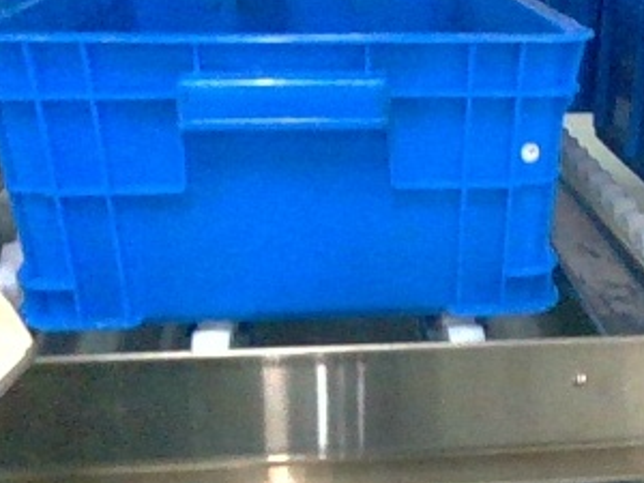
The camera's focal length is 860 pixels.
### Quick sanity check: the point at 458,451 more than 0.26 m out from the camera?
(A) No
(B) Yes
B

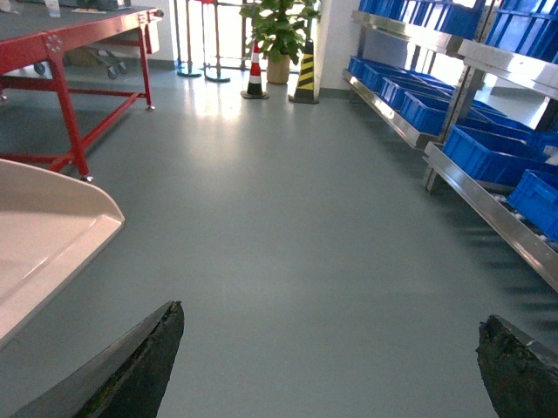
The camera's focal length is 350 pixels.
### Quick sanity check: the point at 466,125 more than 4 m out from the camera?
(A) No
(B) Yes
A

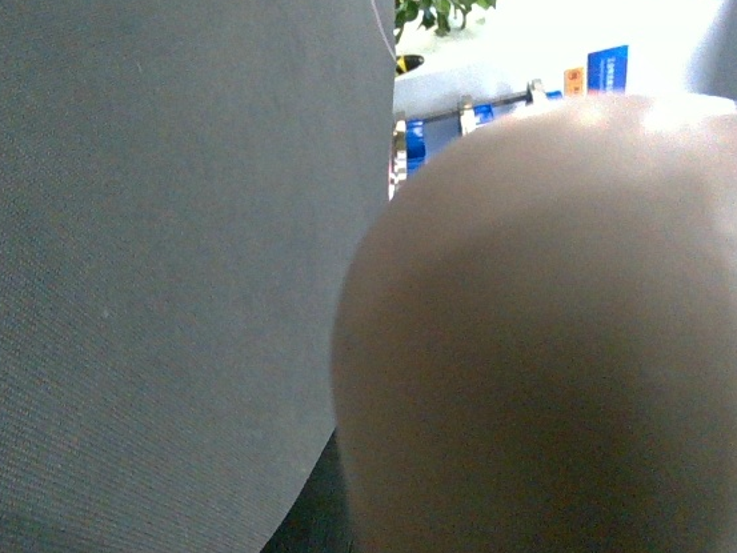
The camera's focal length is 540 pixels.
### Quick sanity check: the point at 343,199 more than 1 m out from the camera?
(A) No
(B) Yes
A

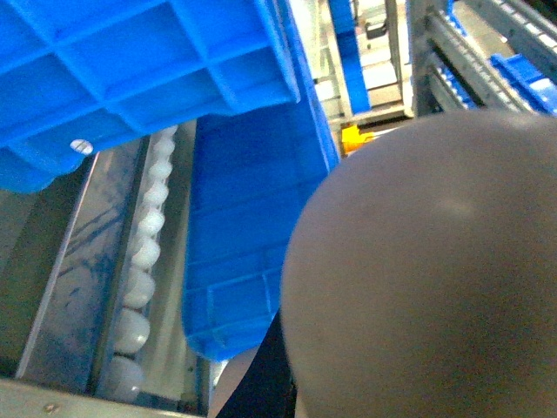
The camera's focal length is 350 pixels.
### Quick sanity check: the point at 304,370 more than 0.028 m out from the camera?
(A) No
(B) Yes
B

